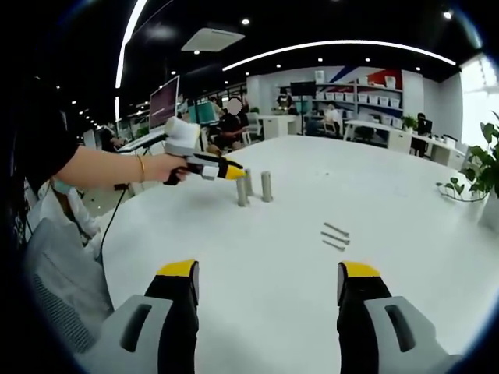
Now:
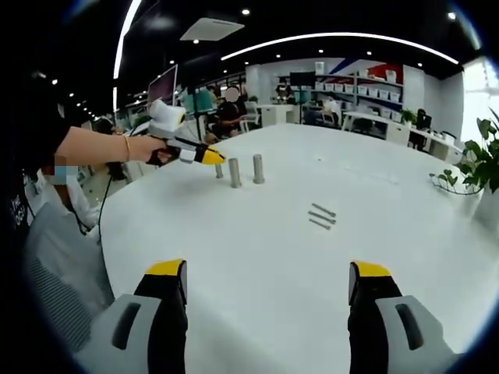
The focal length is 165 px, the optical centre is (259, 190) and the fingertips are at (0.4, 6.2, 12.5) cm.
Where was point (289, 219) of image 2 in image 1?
[302, 240]
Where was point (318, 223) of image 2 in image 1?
[331, 245]
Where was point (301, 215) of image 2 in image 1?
[313, 235]
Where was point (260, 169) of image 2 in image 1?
[269, 187]
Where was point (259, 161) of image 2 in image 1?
[267, 179]
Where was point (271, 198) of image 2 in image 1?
[282, 216]
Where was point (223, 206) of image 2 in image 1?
[232, 225]
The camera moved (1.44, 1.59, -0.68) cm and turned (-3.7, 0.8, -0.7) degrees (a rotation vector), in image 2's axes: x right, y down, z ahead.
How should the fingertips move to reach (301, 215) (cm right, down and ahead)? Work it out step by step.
In image 1: (313, 235)
Lens distortion: small
Corrected for the turn = (313, 235) rotated by (3.7, -0.8, 0.7) degrees = (309, 224)
Disparity in y = 224 - 215 = 9 px, too small to triangulate
Depth ≈ 27.6 cm
Right of the camera = (x - centre x) × depth / focal length = (301 - 259) × 27.6 / 165 = 7.0 cm
Down from the camera = (y - centre y) × depth / focal length = (215 - 190) × 27.6 / 165 = 4.2 cm
From the fingertips = (right, down, depth) - fingertips = (7.0, 4.2, 27.6) - (0.4, 6.2, 12.5) = (6.6, -2.0, 15.1) cm
Would the fingertips close on that exact spot? no
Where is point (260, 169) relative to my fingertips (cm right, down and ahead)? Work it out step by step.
In image 1: (269, 187)
Lens distortion: small
Corrected for the turn = (269, 187) rotated by (3.7, -0.8, 0.7) degrees = (267, 176)
Disparity in x = 267 - 260 = 7 px, too small to triangulate
Depth ≈ 36.7 cm
Right of the camera = (x - centre x) × depth / focal length = (260 - 259) × 36.7 / 165 = 0.2 cm
Down from the camera = (y - centre y) × depth / focal length = (169 - 190) × 36.7 / 165 = -4.7 cm
From the fingertips = (right, down, depth) - fingertips = (0.2, -4.7, 36.7) - (0.4, 6.2, 12.5) = (-0.2, -10.9, 24.2) cm
Would the fingertips close on that exact spot? no
